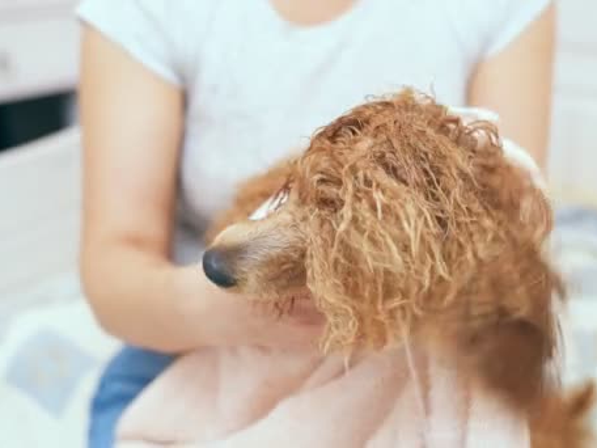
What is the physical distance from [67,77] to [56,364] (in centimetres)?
80

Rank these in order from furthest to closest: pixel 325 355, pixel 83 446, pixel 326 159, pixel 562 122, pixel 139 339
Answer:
pixel 562 122 > pixel 83 446 > pixel 139 339 > pixel 325 355 > pixel 326 159

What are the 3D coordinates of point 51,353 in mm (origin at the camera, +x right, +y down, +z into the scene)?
(-281, 147, 1058)

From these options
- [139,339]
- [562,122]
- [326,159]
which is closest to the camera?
[326,159]

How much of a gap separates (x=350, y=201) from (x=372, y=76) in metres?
0.26

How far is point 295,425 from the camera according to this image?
1.78 feet

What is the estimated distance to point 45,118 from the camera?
70.6 inches

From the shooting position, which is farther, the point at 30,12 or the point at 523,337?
the point at 30,12

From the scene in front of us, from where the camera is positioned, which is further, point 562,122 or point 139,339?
point 562,122

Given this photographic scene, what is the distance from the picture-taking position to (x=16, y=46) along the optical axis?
5.33 ft

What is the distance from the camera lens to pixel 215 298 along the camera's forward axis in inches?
19.7

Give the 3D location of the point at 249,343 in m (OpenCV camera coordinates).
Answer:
(-0.03, 0.07, 0.53)

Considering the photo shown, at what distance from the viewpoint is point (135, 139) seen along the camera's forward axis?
27.8 inches

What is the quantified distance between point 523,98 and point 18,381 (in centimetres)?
64

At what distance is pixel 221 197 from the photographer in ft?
2.36

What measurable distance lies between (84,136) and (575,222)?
0.88 meters

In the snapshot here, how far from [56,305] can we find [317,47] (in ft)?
2.10

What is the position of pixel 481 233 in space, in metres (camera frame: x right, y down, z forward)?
(0.08, 0.00, 0.41)

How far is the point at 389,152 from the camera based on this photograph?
0.42 m

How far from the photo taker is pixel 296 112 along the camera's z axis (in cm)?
66

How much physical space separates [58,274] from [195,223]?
2.42 feet

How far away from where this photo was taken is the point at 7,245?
1352 mm

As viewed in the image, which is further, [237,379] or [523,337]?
[237,379]
